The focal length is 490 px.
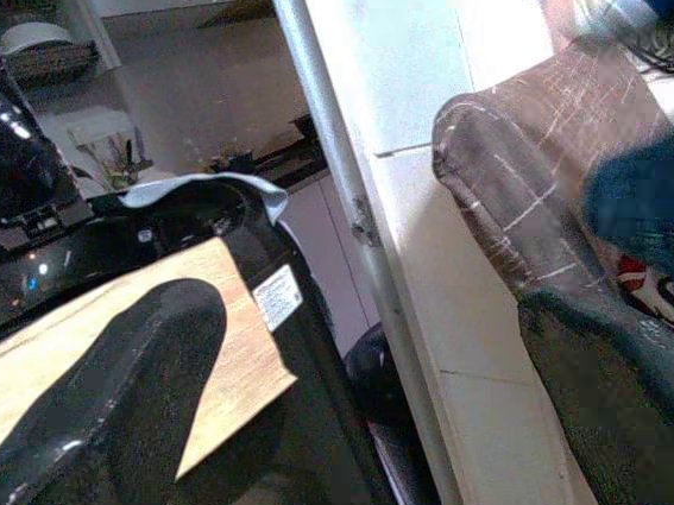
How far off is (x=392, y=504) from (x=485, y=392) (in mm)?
216

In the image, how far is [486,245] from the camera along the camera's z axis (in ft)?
1.019

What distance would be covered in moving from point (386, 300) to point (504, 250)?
0.261 meters

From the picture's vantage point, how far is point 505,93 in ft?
1.091

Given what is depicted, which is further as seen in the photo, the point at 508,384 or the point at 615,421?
the point at 508,384

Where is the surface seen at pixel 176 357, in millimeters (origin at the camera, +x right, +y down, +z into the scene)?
(-26, 17, 79)

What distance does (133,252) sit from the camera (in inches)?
22.72

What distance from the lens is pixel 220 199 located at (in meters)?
0.488

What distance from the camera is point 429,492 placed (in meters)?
0.739

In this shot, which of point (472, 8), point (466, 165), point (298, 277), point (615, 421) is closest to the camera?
point (615, 421)

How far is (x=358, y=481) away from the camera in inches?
22.28

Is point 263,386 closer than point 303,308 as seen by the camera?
Yes

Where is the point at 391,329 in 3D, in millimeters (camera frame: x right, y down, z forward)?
(65, 91, 570)

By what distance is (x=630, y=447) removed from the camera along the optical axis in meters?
0.069

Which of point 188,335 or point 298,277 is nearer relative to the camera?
point 188,335

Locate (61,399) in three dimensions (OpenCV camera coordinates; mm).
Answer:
(-36, 19, 63)

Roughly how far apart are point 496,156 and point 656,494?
248mm

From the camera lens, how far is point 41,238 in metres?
0.610

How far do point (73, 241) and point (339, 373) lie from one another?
388mm

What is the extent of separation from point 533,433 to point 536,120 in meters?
0.340

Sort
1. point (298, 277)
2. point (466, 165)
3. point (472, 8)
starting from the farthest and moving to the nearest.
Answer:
point (298, 277)
point (472, 8)
point (466, 165)

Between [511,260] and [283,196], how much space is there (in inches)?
9.51

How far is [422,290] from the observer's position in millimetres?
514
